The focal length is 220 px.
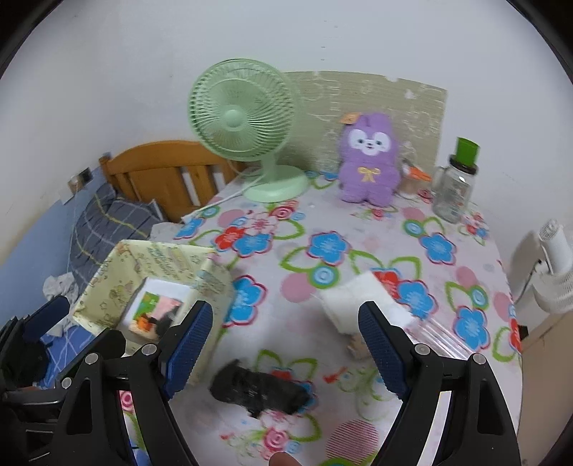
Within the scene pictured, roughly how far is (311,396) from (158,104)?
2.993ft

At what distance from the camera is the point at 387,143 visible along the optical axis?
1.319 feet

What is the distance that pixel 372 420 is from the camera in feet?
0.574

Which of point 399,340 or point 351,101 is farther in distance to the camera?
point 351,101

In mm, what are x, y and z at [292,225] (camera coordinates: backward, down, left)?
(-431, -40, -15)

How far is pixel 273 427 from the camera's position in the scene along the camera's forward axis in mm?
184

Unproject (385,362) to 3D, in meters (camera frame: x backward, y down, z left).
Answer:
(-0.076, 0.049, -0.042)

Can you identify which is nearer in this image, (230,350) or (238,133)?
(230,350)

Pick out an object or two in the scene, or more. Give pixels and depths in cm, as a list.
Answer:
- box [211, 287]: 24.9 cm

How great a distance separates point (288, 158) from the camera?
60.3 cm

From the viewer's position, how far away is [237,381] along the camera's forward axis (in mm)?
198

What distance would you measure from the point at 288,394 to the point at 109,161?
51.70 inches

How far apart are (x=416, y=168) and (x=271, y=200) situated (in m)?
0.348

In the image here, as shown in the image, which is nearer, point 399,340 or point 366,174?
point 399,340

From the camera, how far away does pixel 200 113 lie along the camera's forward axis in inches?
13.42

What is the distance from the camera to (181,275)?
303 millimetres

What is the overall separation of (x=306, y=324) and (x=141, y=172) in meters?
0.971

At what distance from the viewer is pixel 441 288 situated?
28.5 centimetres
